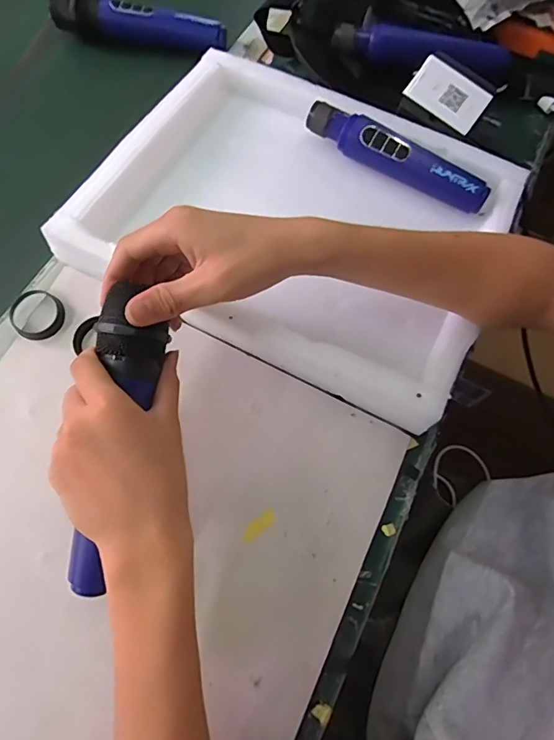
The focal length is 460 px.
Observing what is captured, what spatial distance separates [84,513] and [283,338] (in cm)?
18.8

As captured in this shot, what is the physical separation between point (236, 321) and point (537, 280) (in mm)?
228

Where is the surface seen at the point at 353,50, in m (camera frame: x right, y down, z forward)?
(0.083, -0.350, 0.504)

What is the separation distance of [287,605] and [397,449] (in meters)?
0.150

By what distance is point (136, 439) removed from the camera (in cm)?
27.3

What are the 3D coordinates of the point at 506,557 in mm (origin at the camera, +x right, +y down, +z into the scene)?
(216, 176, 433)

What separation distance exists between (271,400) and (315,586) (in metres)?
0.151

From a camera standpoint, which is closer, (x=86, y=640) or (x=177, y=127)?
(x=86, y=640)

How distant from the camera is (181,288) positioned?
0.943 ft

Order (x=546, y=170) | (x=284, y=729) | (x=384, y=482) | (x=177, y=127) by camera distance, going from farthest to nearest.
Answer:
(x=546, y=170) > (x=177, y=127) > (x=384, y=482) > (x=284, y=729)

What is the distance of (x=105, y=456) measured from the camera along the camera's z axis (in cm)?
26.3

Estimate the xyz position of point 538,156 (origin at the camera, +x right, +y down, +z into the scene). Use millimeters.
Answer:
(297, -243, 523)

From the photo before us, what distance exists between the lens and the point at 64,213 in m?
0.386

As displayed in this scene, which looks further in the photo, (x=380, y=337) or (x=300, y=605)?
(x=380, y=337)

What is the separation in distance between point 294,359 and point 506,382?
40.2cm

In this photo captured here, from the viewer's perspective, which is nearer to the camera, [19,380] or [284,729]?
[284,729]

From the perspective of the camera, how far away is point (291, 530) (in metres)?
0.363

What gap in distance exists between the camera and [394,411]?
37.1cm

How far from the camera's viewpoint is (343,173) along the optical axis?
469mm

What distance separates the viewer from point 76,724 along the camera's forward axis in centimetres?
30.0

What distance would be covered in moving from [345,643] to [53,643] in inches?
8.07

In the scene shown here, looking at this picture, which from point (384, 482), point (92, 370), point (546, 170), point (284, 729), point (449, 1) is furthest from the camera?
point (546, 170)

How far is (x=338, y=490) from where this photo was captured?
1.238ft
